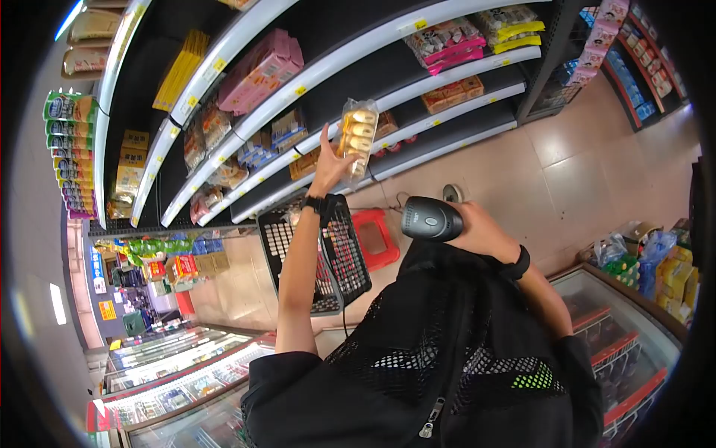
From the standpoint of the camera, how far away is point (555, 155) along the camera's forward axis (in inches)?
40.22

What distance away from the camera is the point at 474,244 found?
0.312 m

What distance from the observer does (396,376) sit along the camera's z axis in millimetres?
190

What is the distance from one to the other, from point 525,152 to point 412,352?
143.6 cm

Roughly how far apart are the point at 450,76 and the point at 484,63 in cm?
12.5

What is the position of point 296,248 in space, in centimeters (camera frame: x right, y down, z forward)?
(-11.8, 6.2, 41.9)

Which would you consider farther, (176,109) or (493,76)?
(493,76)

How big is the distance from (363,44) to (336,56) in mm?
62

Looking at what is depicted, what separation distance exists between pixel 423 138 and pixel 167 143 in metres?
1.181

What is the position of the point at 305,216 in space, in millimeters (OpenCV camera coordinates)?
(-108, 1, 445)

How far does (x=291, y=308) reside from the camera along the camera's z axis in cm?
34.9

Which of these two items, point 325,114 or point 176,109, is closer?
point 176,109

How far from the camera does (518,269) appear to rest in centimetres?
28.2

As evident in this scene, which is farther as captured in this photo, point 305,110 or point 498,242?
point 305,110

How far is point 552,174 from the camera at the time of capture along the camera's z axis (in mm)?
1044

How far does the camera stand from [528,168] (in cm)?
112.3

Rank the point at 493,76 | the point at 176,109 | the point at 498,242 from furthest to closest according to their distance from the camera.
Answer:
the point at 493,76 > the point at 176,109 > the point at 498,242

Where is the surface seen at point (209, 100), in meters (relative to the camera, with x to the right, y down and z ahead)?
(-0.474, -0.363, 0.539)

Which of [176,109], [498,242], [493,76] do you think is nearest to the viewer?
[498,242]

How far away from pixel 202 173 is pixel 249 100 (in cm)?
39.4

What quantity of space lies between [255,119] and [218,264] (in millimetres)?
2399

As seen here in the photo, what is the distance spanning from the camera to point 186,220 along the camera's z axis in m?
1.144

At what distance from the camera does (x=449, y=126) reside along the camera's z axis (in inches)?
44.31
